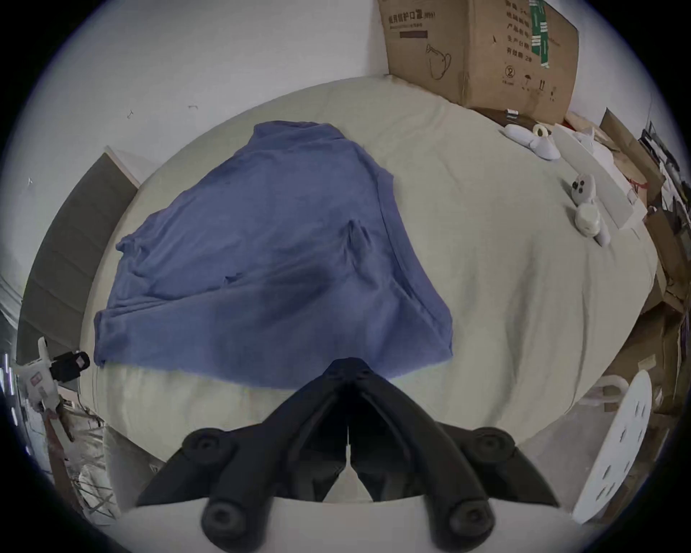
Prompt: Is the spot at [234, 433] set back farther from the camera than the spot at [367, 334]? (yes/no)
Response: No

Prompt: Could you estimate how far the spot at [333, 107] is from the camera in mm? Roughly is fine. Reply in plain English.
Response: From the look of it, the spot at [333, 107] is 404 mm from the camera.

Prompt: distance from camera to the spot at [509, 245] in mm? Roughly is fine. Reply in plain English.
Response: Looking through the camera, the spot at [509, 245] is about 166 mm away.

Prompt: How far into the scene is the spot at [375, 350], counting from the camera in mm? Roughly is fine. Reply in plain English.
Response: The spot at [375, 350] has a depth from the camera of 143 mm.

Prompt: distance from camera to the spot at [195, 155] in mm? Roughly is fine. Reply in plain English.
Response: The spot at [195, 155] is at a depth of 498 mm.

